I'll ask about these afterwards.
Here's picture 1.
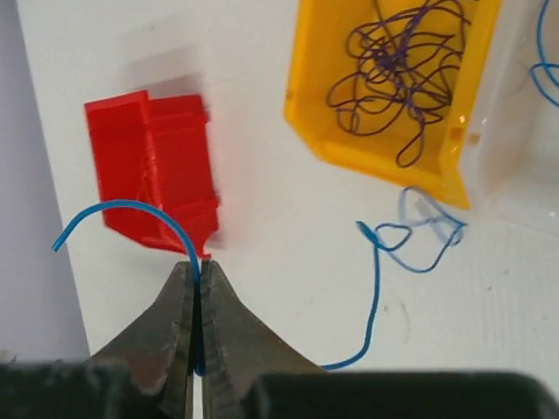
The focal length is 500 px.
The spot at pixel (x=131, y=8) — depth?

Around 556 mm

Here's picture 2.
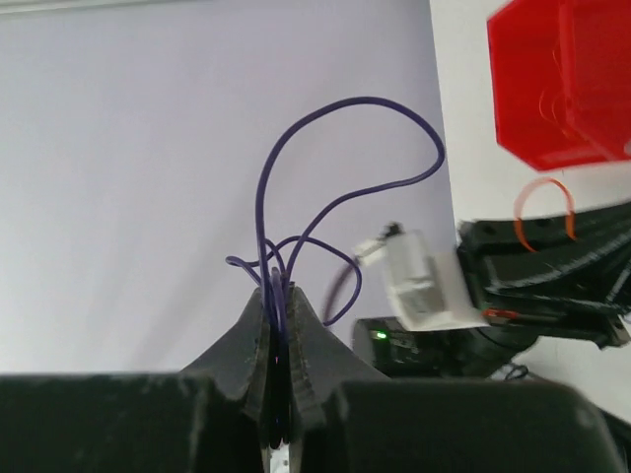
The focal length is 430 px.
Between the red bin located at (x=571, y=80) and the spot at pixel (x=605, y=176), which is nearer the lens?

The red bin located at (x=571, y=80)

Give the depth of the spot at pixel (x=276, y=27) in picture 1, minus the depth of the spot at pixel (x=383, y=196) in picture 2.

-408 mm

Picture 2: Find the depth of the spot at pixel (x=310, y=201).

Around 825 mm

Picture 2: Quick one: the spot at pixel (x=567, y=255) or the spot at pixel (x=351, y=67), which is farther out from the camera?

The spot at pixel (x=351, y=67)

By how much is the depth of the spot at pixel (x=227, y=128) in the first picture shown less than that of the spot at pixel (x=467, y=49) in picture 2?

182 mm

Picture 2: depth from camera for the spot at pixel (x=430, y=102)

Around 843 mm

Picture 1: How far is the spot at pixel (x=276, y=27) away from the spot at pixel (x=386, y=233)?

Around 196 mm

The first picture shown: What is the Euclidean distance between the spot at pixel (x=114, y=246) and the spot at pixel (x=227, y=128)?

Around 312 mm

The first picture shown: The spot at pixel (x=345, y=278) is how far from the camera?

Around 450 mm

